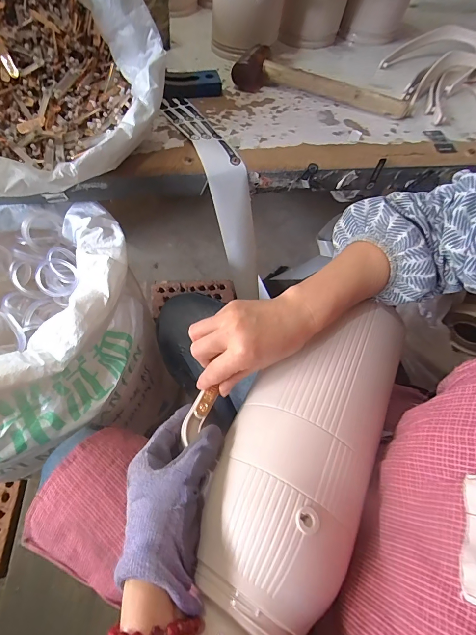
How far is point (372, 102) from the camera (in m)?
0.517
